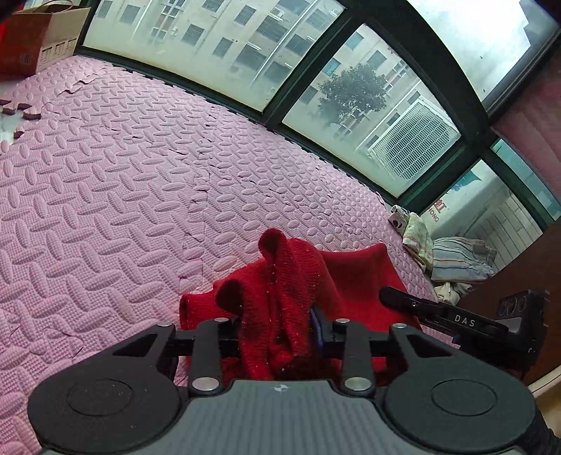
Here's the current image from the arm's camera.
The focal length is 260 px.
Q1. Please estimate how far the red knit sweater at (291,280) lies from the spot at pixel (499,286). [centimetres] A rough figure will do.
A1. 67 centimetres

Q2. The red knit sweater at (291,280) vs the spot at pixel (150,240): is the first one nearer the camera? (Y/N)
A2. Y

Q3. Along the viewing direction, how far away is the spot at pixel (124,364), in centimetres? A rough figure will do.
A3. 6 centimetres

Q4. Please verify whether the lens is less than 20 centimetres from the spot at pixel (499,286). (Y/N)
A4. N

